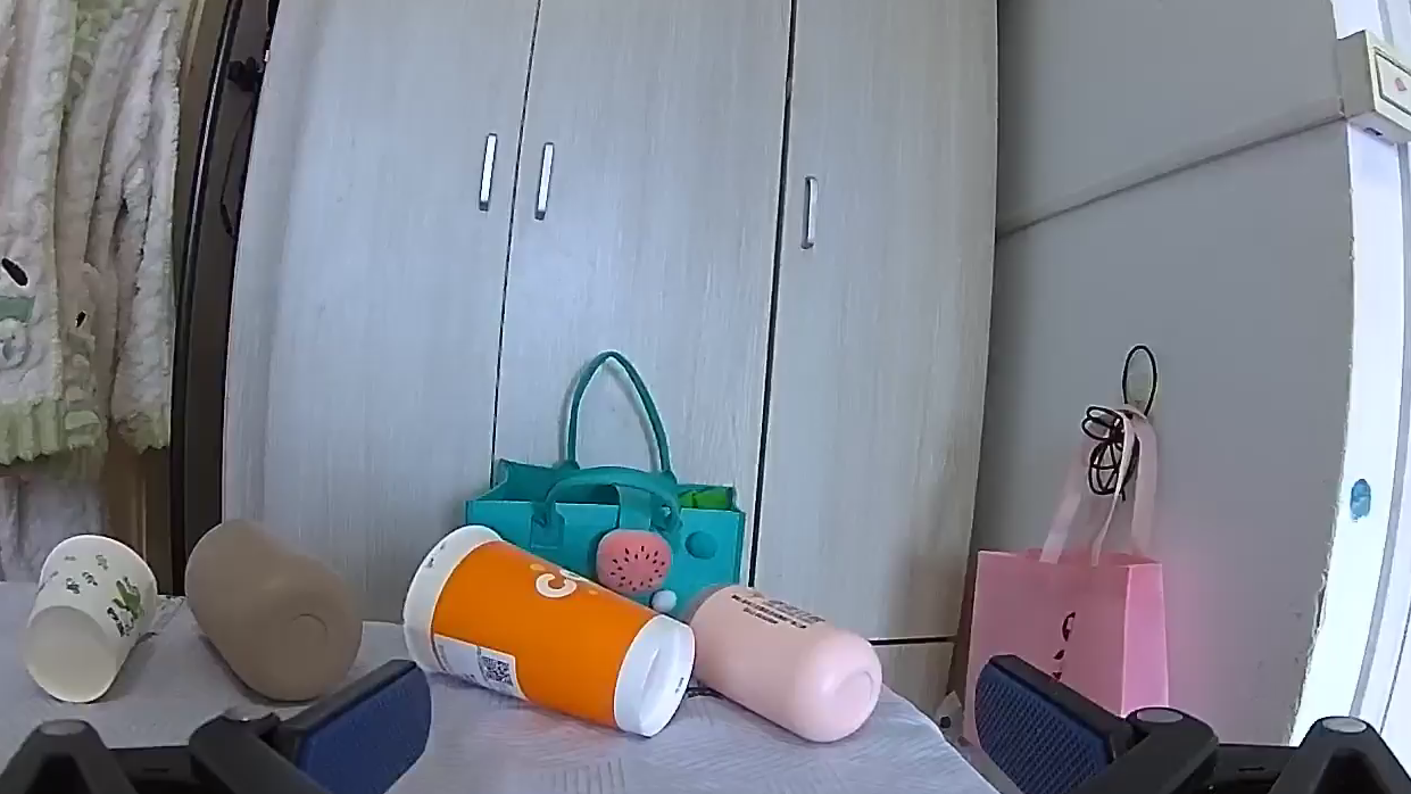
Find the true width of the orange cup located at 503,618. In inches, please. A rough figure will do.
3
How long is the orange cup located at 503,618 please (inches)? A rough figure will do.
6
Which sits closer to the camera, the teal felt bag or the small white printed cup located at 92,603, in this frame?
small white printed cup
The orange cup located at 503,618 is how far from the camera (inches)? A rough figure will do.
16
